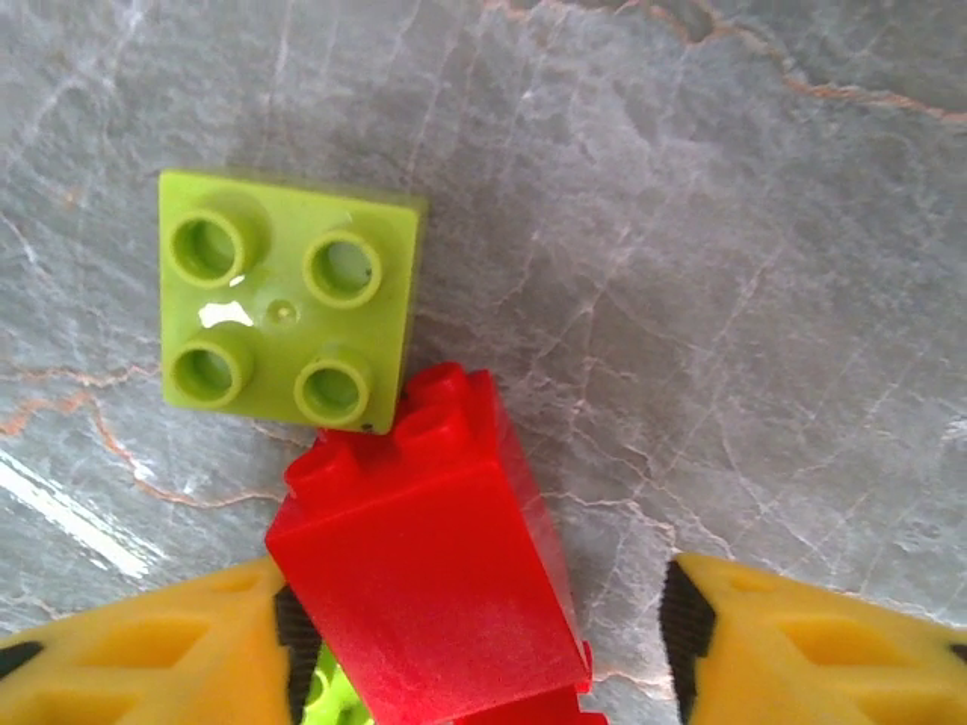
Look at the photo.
Input: Hey, is the red brick @ (425, 574) within 0.01 metres of your fingertips right now?
Output: No
